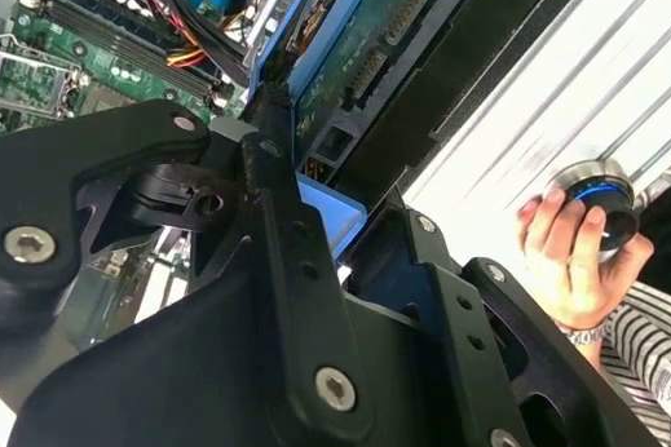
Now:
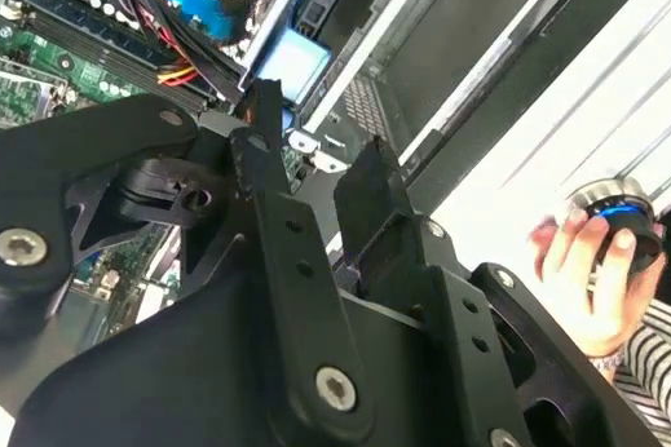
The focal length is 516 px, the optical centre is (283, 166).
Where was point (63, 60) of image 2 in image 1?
[78, 46]
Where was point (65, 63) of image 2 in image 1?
[79, 50]
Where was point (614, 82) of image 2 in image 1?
[594, 67]
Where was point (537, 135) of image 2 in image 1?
[522, 118]
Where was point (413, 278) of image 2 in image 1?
on the gripper
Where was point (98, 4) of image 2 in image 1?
out of view
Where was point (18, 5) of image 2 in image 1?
out of view
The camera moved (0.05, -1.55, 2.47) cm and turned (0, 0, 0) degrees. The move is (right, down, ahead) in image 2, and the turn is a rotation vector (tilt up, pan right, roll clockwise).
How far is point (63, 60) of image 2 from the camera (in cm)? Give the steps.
In image 1: (78, 46)
Lens distortion: small
Without the rotation = (78, 46) rotated by (0, 0, 0) degrees = (78, 46)
Parallax in x = 78 − 63 = 15 px
Pixels from centre = 78 − 283 = -205 px
Depth = (focal length × move right − pixels from centre × move ahead) ÷ parallax = (516 × 0.05 − (-205) × 2.47) ÷ 15 = (25.8 − (-506.35)) ÷ 15 = 532.15 ÷ 15 = 35.5 cm
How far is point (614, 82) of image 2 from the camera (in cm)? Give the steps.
In image 1: (594, 67)
Lens distortion: small
Without the rotation = (594, 67) rotated by (0, 0, 0) degrees = (594, 67)
Parallax in x = 594 − 614 = -20 px
Pixels from centre = 594 − 283 = 311 px
Depth = (focal length × move right − pixels from centre × move ahead) ÷ parallax = (516 × 0.05 − 311 × 2.47) ÷ (-20) = (25.8 − 768.17) ÷ (-20) = -742.37 ÷ (-20) = 37.1 cm
